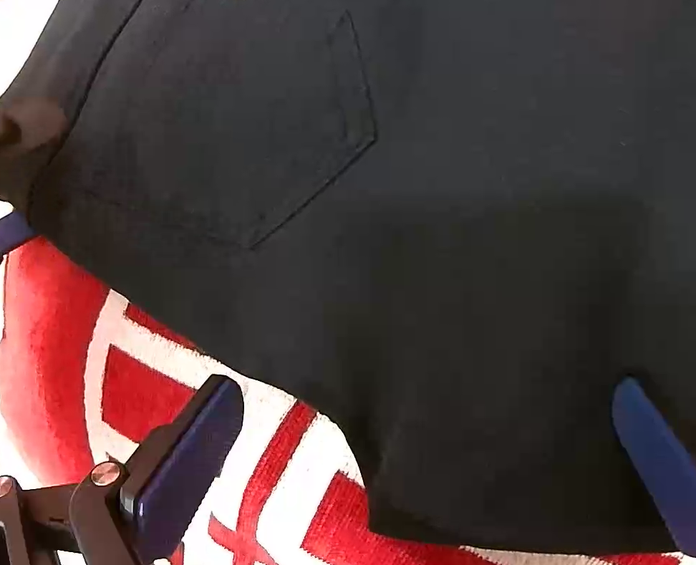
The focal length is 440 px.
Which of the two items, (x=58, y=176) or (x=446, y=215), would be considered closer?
(x=446, y=215)

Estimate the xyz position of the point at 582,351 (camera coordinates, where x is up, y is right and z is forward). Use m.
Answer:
(-0.019, 0.061, 0.103)

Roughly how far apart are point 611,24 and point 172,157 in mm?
163

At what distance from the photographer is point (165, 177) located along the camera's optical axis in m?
0.158

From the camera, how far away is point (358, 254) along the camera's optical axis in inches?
5.21

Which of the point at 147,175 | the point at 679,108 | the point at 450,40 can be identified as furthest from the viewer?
the point at 147,175

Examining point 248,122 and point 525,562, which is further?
point 248,122

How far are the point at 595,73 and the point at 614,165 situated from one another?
30 millimetres

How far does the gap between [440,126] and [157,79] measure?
125 millimetres

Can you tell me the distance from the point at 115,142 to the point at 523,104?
163mm

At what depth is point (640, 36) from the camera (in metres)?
0.098

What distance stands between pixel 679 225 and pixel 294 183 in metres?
0.119

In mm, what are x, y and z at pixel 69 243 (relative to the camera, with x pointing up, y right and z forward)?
(15, -133, 177)

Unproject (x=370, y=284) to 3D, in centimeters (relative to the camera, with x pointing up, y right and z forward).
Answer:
(-0.1, 0.7, 13.0)

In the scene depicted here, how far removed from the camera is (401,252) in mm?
127

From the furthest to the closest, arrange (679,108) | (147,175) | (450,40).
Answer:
(147,175)
(450,40)
(679,108)

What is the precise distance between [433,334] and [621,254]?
57 millimetres

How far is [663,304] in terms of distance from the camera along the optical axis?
94mm

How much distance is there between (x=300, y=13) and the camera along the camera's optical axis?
0.494ft

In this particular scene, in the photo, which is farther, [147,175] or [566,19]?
[147,175]

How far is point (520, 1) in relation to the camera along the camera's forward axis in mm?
116

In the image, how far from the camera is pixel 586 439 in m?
0.100

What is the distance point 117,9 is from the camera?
175 millimetres
